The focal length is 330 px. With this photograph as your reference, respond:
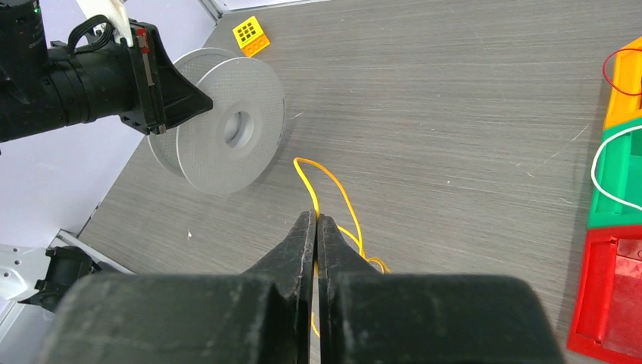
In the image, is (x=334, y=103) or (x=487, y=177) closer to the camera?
(x=487, y=177)

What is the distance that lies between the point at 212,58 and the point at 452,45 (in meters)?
0.386

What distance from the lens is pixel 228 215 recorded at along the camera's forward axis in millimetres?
573

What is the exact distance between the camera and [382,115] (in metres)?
0.537

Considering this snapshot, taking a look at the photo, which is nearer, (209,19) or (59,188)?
(59,188)

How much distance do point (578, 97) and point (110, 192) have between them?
0.901 metres

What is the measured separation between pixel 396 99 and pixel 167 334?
549 mm

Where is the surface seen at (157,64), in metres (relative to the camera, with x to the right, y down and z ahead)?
(-0.158, -0.114, 0.310)

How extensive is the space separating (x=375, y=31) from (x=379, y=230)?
1.344ft

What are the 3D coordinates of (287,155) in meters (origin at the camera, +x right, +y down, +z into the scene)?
(-0.063, -0.050, 0.582)

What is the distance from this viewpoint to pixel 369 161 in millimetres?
507

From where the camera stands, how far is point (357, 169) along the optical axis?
0.508 metres

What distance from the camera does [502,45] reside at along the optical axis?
0.506m

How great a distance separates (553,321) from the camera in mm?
329

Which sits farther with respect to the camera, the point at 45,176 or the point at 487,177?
the point at 45,176

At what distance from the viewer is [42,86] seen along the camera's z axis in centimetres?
23.9

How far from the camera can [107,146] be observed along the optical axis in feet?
2.671

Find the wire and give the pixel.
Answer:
(327, 173)
